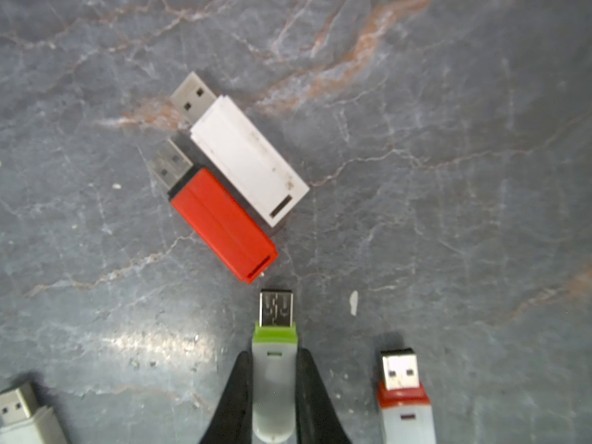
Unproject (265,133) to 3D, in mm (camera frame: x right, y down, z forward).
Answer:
(-11, -30, 88)

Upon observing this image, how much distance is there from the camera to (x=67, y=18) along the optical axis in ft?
0.263

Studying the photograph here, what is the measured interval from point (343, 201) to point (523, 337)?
0.272 feet

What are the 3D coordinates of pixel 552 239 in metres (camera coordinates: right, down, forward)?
(0.091, 0.006, 0.098)

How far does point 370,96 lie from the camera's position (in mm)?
89

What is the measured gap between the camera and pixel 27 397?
90 mm

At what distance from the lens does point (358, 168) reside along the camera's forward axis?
0.091m

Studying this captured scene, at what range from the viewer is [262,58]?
3.37 inches

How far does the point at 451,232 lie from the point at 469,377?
54mm

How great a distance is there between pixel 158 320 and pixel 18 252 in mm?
60

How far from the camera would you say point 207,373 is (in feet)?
0.316

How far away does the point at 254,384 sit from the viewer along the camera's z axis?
8.3 cm

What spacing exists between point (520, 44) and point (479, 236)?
0.061 meters

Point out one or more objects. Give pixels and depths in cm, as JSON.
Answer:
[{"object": "white drive", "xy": [248, 161], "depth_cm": 8.1}, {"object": "red-collar drive", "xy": [403, 400], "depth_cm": 9.3}, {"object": "green drive", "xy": [274, 383], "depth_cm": 8.4}, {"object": "red drive", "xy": [224, 226], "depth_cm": 8.3}]

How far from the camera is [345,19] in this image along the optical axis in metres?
0.086
